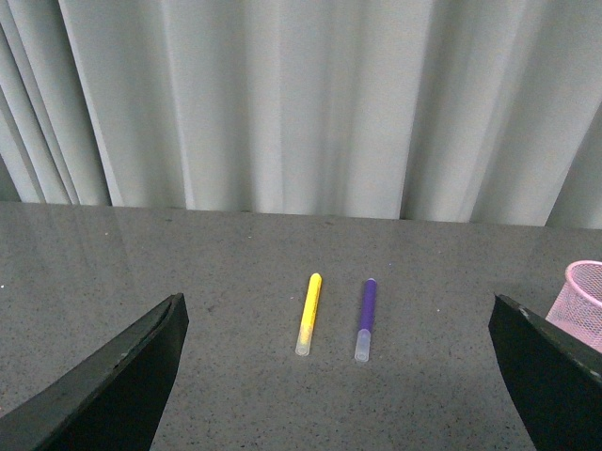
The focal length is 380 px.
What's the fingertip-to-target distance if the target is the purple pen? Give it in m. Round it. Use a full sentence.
The gap between the jaw tips and the purple pen is about 0.36 m.

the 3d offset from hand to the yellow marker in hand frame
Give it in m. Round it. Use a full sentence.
Relative to the gripper's fingertips, the yellow marker is positioned 0.00 m left, 0.25 m down and 0.24 m forward.

